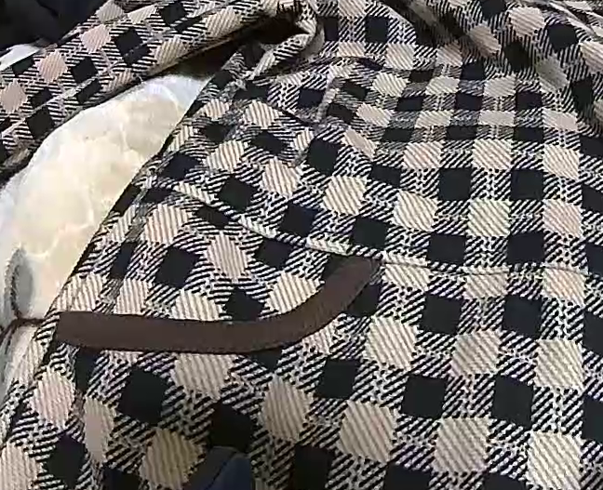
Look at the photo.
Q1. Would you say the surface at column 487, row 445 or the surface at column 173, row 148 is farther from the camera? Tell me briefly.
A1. I'd go with the surface at column 173, row 148.

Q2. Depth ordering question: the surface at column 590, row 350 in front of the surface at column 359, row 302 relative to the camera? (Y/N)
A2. Y.

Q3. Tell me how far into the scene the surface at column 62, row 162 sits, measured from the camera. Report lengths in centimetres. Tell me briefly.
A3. That's 24.6 cm.

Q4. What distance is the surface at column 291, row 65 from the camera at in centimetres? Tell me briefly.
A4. Close to 27.4 cm.

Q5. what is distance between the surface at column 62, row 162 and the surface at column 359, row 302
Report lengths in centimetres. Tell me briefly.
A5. I'd say 15.7 cm.

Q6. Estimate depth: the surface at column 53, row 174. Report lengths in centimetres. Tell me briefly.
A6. Roughly 24.3 cm from the viewpoint.

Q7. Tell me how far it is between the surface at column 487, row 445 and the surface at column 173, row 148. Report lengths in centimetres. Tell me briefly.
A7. It's about 16.4 cm.

